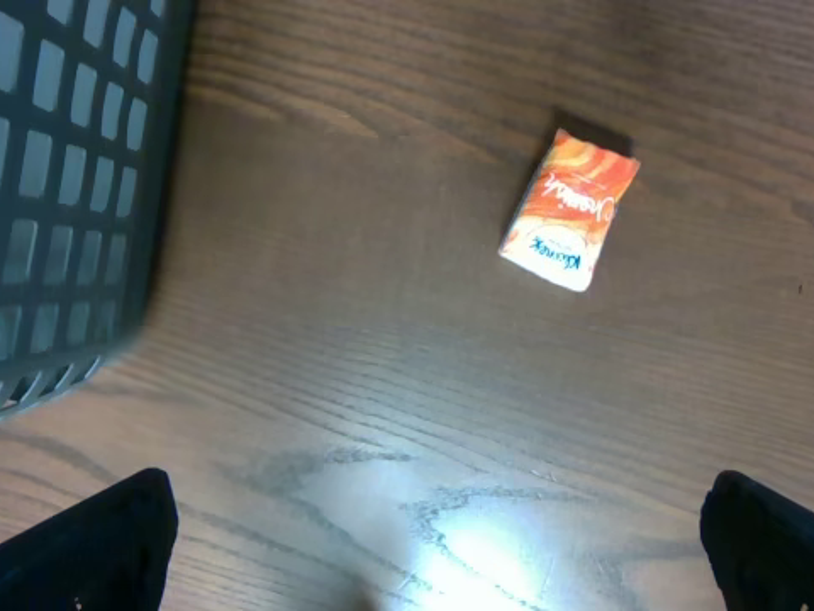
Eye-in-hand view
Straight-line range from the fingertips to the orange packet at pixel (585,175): 0.228 metres.
